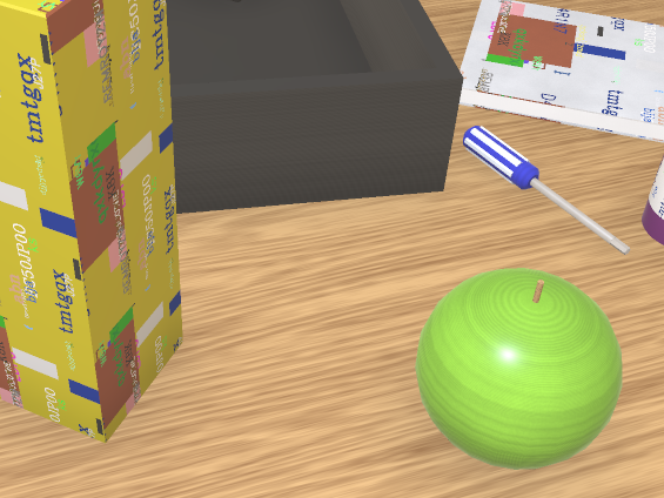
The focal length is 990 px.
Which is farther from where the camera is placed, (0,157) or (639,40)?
(639,40)

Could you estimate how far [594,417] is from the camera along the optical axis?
0.388 metres

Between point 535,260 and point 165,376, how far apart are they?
207mm

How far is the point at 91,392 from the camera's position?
0.401m

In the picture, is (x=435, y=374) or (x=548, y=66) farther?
(x=548, y=66)

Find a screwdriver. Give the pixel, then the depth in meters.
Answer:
(525,176), 0.564 meters

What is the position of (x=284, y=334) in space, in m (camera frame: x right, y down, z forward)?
(-0.023, 0.041, 0.477)

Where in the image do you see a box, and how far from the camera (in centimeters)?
(38, 168), 33.0 centimeters

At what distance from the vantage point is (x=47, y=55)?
11.67 inches

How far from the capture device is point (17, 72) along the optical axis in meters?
0.306

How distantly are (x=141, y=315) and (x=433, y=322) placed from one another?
0.399 feet

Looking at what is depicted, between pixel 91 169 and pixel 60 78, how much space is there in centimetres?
4.3

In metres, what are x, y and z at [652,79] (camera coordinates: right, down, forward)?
(0.208, -0.110, 0.652)

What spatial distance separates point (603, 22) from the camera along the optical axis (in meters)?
0.706

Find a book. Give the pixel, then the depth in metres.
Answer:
(589, 68), 0.657 metres

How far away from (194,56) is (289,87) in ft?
0.575

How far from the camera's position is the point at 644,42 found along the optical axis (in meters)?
0.688

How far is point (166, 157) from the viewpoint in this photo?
1.279ft

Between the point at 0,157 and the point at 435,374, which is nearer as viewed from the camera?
the point at 0,157

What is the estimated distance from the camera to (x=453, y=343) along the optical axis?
391 mm
